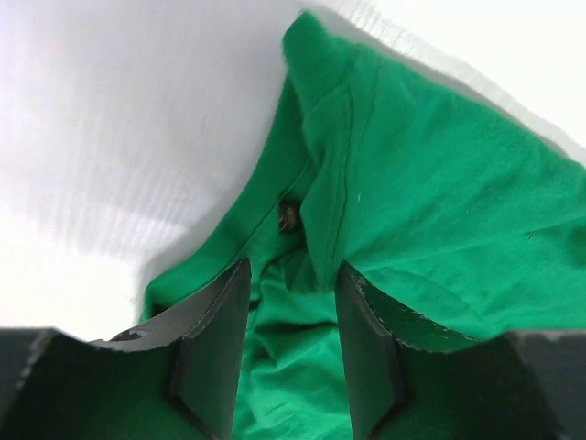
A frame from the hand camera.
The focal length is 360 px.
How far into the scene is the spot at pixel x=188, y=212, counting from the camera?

~14.2 centimetres

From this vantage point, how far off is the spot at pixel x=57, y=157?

~12.1 centimetres

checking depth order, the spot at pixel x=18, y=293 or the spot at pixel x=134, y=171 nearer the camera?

the spot at pixel x=134, y=171

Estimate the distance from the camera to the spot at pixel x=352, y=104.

~11.8 centimetres

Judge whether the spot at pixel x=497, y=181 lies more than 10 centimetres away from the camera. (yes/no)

yes

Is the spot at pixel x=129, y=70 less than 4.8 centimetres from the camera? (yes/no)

no

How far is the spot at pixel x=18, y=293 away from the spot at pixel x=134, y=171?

~8.4 centimetres

